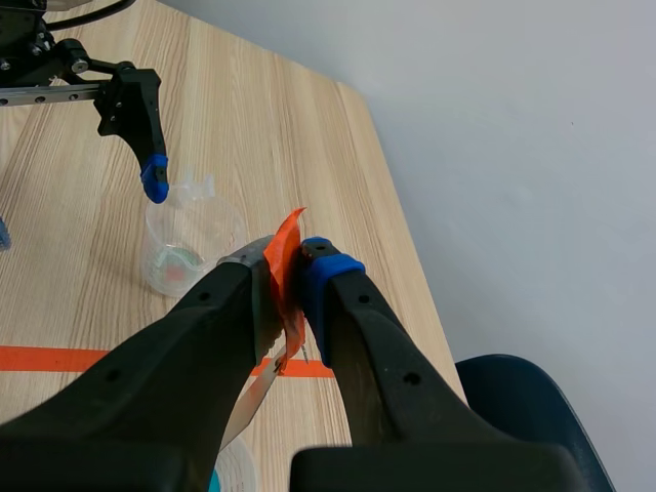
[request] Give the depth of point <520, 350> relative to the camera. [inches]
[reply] 46.3 in.
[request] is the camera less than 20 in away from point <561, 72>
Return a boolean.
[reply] False
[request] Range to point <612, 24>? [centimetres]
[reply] 68.8 cm.
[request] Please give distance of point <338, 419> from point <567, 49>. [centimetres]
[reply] 75.8 cm.
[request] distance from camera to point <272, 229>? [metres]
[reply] 0.545 m.
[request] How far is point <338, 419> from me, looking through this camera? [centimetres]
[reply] 43.5 cm.
